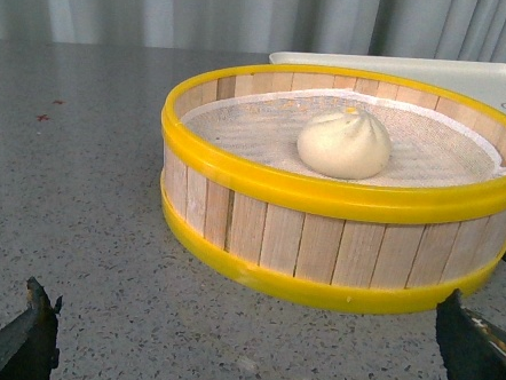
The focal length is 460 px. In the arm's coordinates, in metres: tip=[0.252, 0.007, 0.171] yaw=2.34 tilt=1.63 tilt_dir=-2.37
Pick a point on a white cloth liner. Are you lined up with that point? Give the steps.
White cloth liner: at (237, 128)
Where the gripper would land, going straight down: below the image
Gap right in the image: about 0.019 m
Gap up in the image: about 0.258 m
Image right, in the arm's axes = (cos(yaw), sin(yaw)) = (cos(2.34), sin(2.34)) = (-0.696, 0.718)
Image up, in the arm's axes = (-sin(yaw), cos(yaw)) = (-0.718, -0.696)
Move = gap right * image right + gap up * image up = 0.019 * (-0.696, 0.718) + 0.258 * (-0.718, -0.696) = (-0.198, -0.166) m
Target = tip + move = (0.252, 0.007) + (-0.198, -0.166) = (0.054, -0.159) m
Length of the move = sqrt((-0.198)^2 + (-0.166)^2) = 0.258 m
Lined up (within 0.02 m)? 0.258 >= 0.02, so no
